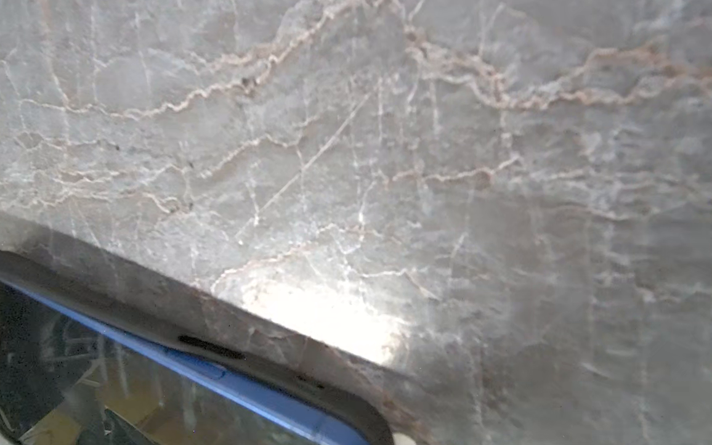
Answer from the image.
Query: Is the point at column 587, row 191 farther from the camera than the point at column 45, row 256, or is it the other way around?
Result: the point at column 45, row 256
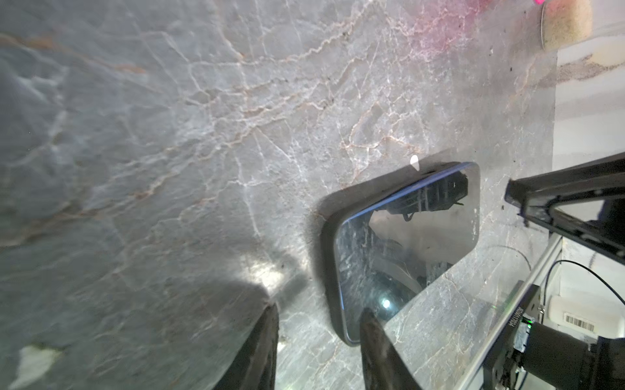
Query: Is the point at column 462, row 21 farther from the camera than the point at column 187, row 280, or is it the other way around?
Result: the point at column 462, row 21
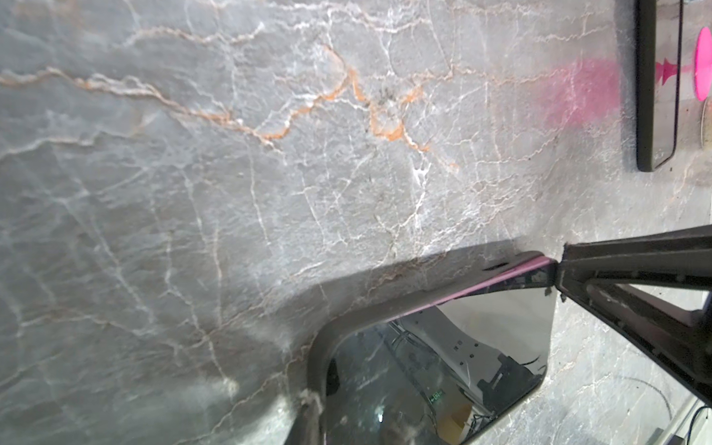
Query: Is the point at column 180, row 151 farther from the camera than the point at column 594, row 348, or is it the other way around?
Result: the point at column 594, row 348
